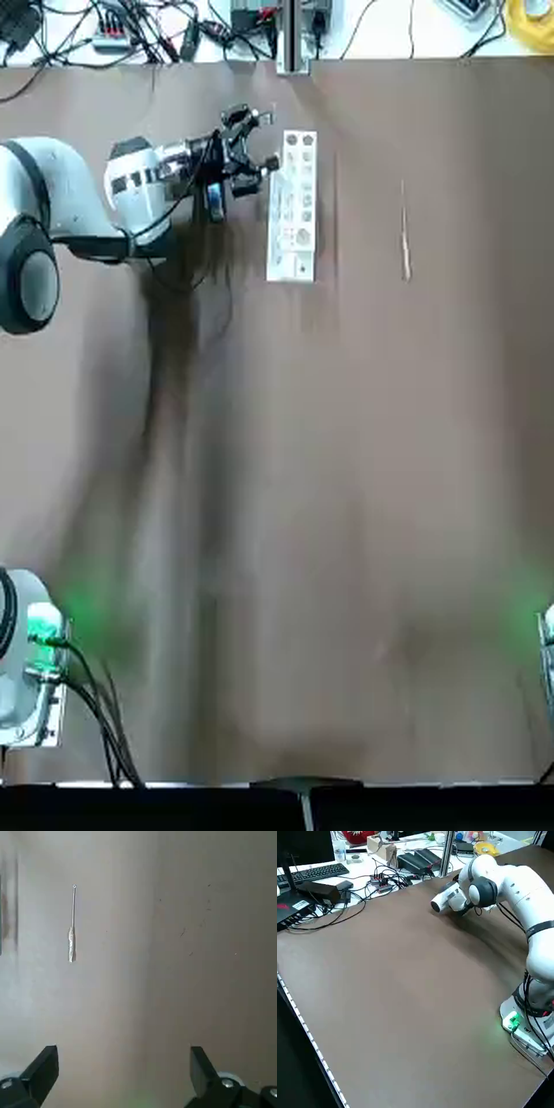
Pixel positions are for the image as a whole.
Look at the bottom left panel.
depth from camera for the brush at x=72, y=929 Roughly 0.575 metres.
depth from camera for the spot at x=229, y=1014 Roughly 0.593 metres.
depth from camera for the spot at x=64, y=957 Roughly 0.589 metres.
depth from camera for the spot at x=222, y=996 Roughly 0.585 metres.
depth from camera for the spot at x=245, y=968 Roughly 0.570 metres.
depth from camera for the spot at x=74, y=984 Roughly 0.601 metres.
